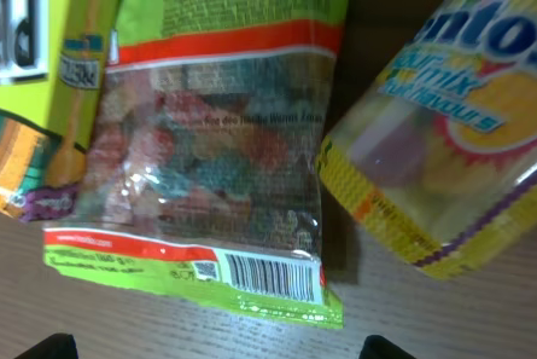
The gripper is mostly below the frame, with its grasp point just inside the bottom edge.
Input: In this image, how far are the gripper's fingertips from the Pretz packet at <9, 58>? A rough figure will do.
Output: 121mm
